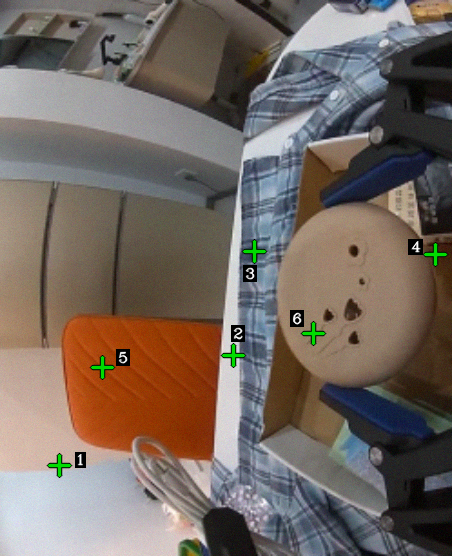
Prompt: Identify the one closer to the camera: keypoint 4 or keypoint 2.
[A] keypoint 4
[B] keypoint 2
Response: A

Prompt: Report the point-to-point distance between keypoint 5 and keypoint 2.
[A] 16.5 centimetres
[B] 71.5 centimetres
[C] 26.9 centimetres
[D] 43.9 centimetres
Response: C

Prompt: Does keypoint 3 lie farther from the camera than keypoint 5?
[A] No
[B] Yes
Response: A

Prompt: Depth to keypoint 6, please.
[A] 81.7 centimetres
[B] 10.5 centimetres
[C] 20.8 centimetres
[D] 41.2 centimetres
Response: B

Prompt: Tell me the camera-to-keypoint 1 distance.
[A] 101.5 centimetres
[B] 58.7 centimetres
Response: A

